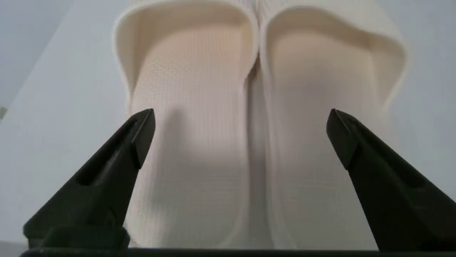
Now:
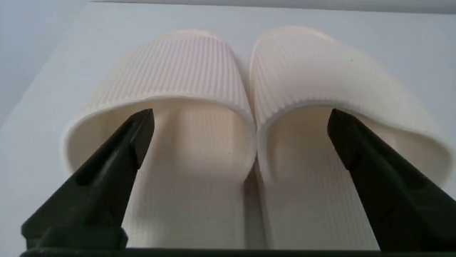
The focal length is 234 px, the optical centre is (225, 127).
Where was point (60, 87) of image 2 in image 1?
[93, 12]
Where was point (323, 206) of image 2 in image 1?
[307, 101]
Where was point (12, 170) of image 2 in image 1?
[63, 71]
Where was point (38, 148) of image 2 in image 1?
[82, 56]
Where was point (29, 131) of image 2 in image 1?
[72, 44]
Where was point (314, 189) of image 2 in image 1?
[301, 90]
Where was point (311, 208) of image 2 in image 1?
[297, 102]
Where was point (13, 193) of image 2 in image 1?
[67, 86]
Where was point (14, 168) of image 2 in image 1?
[65, 69]
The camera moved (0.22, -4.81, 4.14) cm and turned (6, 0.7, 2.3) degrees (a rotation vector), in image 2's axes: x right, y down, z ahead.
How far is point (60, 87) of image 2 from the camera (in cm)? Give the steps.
Match in image 1: (93, 12)
Lens distortion: small
Corrected for the turn = (93, 12) rotated by (-6, -0.7, -2.3) degrees = (91, 46)
Parallax in y = 46 − 87 = -41 px
Pixels from centre = 46 − 127 = -81 px
Depth = (focal length × move down − pixels from centre × move ahead) / parallax = (234 × (-4.81) − (-81) × 4.14) / (-41) = (-1125.54 − (-335.34)) / (-41) = -790.2 / (-41) = 19.3 cm
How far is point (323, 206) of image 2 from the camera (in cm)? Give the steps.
Match in image 1: (307, 101)
Lens distortion: small
Corrected for the turn = (307, 101) rotated by (-6, -0.7, -2.3) degrees = (303, 122)
Parallax in y = 122 − 206 = -84 px
Pixels from centre = 122 − 127 = -5 px
Depth = (focal length × move down − pixels from centre × move ahead) / parallax = (234 × (-4.81) − (-5) × 4.14) / (-84) = (-1125.54 − (-20.7)) / (-84) = -1104.84 / (-84) = 13.2 cm
